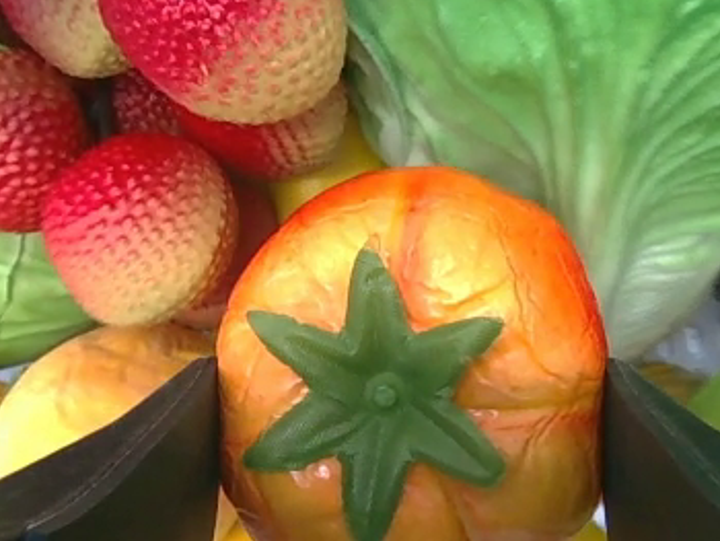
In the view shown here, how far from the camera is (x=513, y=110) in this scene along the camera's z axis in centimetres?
15.3

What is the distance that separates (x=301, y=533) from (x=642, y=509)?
5.1 centimetres

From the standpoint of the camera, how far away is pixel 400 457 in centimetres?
11.9

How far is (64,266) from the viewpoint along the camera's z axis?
157 millimetres

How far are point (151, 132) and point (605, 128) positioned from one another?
0.288ft

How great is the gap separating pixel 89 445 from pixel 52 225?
67 millimetres

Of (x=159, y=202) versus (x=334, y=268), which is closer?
(x=334, y=268)

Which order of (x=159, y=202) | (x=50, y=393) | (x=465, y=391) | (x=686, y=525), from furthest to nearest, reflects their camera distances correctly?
(x=50, y=393), (x=159, y=202), (x=465, y=391), (x=686, y=525)

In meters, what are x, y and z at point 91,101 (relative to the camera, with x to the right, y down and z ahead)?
(-0.055, -0.035, 0.172)

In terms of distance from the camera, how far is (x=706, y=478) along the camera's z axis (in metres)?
0.086

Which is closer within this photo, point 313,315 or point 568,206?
point 313,315

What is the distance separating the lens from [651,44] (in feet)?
0.445

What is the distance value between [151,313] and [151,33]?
5.2cm

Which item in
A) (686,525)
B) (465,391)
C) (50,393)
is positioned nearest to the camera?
(686,525)

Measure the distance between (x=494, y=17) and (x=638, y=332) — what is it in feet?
0.307

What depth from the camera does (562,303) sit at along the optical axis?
0.412 ft

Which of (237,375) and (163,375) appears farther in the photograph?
(163,375)

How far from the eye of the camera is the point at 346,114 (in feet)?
0.576

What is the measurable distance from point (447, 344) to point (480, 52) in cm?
5.9

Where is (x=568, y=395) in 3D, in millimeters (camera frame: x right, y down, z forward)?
(32, 19, 122)

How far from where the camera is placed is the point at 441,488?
120 mm

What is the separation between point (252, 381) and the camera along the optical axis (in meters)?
0.128

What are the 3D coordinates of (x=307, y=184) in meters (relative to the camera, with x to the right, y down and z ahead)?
(-0.011, -0.019, 0.177)
